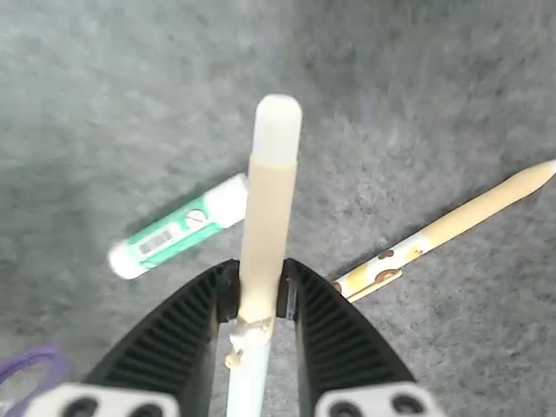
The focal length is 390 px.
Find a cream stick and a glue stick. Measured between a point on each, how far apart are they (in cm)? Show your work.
Cream stick: pixel (377, 273), depth ≈ 21.2 cm
Glue stick: pixel (219, 208), depth ≈ 19.9 cm
Gap in the image plane ≈ 9.0 cm
Depth gap = 21.2 - 19.9 = 1.3 cm
Straight-line distance = √(gap in the image plane² + depth gap²) = √(9.0² + 1.3²) = 9.1 cm
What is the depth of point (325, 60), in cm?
17.9
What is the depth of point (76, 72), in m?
0.203
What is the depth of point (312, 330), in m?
0.101
